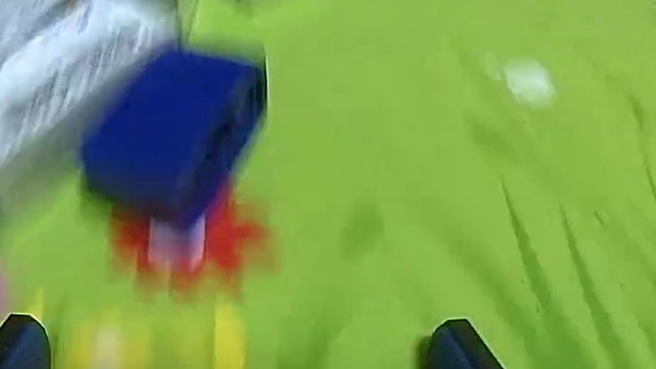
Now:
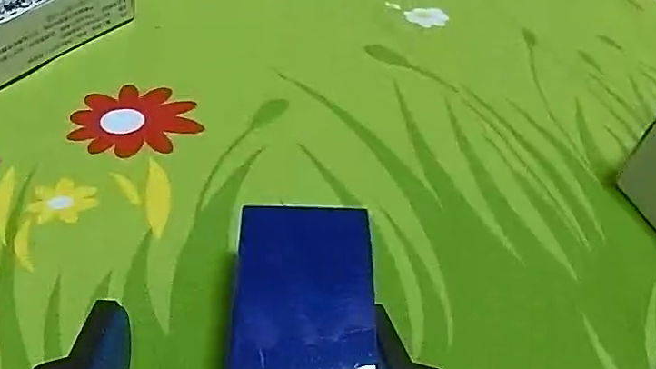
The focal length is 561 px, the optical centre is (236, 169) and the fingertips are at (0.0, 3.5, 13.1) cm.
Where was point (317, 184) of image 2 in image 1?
[418, 331]
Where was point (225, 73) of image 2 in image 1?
[300, 175]
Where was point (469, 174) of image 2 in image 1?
[584, 305]
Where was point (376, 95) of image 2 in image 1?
[480, 202]
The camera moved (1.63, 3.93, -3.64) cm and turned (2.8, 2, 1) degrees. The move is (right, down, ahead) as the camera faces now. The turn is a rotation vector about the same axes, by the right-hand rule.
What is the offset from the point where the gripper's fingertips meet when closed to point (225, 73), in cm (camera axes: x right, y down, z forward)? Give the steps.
Match in image 1: (300, 175)
Lens distortion: small
Without the rotation = (300, 175) rotated by (-2.8, -2, -1) degrees = (281, 201)
Parallax in y = 201 - 73 = 128 px
Pixels from centre = 201 - 169 = 32 px
Depth = (focal length * move down - pixels from centre * move ahead) / parallax = (561 * 3.93 - 32 * (-3.64)) / 128 = (2204.73 - (-116.48)) / 128 = 2321.21 / 128 = 18.1 cm
Right of the camera = (x - centre x) * depth / focal length = (225 - 236) * 18.1 / 561 = -0.4 cm
Down from the camera = (y - centre y) * depth / focal length = (73 - 169) * 18.1 / 561 = -3.1 cm
Offset = (right, down, depth) - fingertips = (-0.4, -3.1, 18.1) - (0.0, 3.5, 13.1) = (-0.4, -6.6, 5.0) cm
If I closed now, would that point be between the fingertips? no
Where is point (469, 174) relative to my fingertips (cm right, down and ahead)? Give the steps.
Match in image 1: (584, 305)
Lens distortion: too large to triangulate
Depth by eye: about 15.8 cm
Right of the camera: about 7.0 cm
Down from the camera: about 0.1 cm
Offset = (right, down, depth) - fingertips = (7.0, 0.1, 15.8) - (0.0, 3.5, 13.1) = (7.0, -3.4, 2.7) cm
If I closed now, would that point be between the fingertips? no
